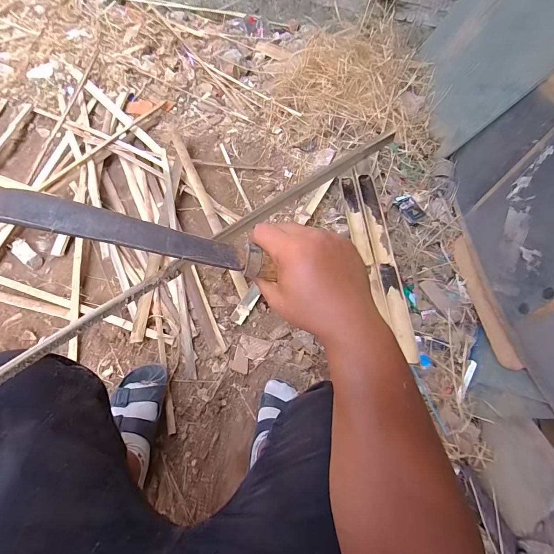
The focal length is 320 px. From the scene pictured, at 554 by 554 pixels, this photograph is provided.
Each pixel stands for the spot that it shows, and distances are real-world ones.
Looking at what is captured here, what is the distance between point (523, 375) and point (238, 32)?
1869mm

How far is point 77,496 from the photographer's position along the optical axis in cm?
33.9

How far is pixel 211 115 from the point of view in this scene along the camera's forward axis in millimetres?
1298

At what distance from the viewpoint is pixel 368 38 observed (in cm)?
134.9

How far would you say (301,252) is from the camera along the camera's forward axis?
272 mm

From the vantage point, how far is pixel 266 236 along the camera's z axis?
0.29 meters

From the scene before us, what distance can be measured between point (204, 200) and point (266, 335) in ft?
1.58

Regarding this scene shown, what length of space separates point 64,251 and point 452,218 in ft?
3.97

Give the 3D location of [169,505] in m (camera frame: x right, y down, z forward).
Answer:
(-0.227, 0.480, 0.677)

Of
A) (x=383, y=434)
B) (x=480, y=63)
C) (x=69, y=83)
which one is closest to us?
(x=383, y=434)

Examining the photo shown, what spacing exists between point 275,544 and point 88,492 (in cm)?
20.5

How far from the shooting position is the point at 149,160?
1.12 meters

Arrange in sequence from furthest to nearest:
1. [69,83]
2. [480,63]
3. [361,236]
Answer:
[69,83]
[480,63]
[361,236]

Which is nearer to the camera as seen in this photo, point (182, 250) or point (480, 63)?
point (182, 250)

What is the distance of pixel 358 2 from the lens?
157.4cm

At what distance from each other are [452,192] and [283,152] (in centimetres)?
63.3

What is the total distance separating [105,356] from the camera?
0.81 m

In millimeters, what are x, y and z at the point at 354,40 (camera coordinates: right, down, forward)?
(318, -966, 1318)

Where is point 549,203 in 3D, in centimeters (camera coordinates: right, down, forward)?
(63.6, -17.2, 75.6)

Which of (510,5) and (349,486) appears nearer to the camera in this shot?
(349,486)

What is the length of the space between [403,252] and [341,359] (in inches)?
32.43

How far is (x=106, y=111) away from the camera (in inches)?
48.21

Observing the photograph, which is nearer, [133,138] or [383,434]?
[383,434]
